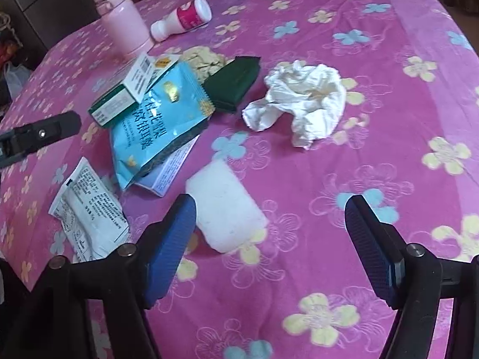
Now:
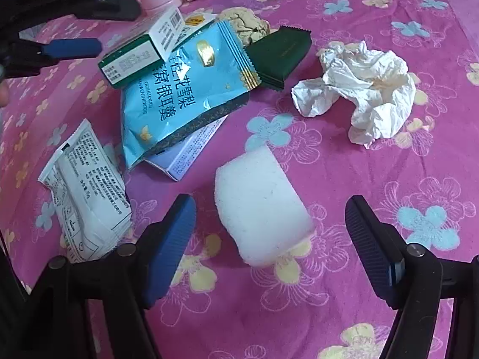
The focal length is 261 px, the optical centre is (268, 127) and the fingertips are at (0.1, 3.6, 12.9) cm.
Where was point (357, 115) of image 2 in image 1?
[296, 124]
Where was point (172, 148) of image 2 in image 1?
[154, 170]
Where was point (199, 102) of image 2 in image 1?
[169, 132]
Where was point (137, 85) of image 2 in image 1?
[121, 124]
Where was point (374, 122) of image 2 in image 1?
[305, 127]
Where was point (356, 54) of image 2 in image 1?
[292, 73]
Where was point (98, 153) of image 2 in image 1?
[97, 183]
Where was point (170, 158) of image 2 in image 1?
[153, 178]
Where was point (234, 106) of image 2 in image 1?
[199, 131]
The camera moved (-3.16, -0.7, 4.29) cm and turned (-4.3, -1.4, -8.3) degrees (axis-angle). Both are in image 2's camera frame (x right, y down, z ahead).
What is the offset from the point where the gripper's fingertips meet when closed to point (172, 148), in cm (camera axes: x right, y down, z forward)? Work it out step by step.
Same point in image 1: (154, 170)
Lens distortion: too large to triangulate
Estimated depth ≈ 17.8 cm
Right of the camera ≈ -6.9 cm
Down from the camera ≈ 1.5 cm
From the fingertips = (right, down, depth) − fingertips = (-6.9, 1.5, 17.8) − (0.1, 3.6, 12.9) = (-7.0, -2.1, 4.9) cm
Between the fingers? no
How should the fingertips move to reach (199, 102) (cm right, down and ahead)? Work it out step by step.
Same point in image 1: (169, 132)
Lens distortion: too large to triangulate
Estimated depth ≈ 17.3 cm
Right of the camera = (x − centre x) × depth ÷ focal length = (199 − 268) × 17.3 ÷ 261 = -4.6 cm
Down from the camera = (y − centre y) × depth ÷ focal length = (102 − 127) × 17.3 ÷ 261 = -1.7 cm
From the fingertips = (right, down, depth) − fingertips = (-4.6, -1.7, 17.3) − (0.1, 3.6, 12.9) = (-4.7, -5.3, 4.4) cm
Between the fingers? no
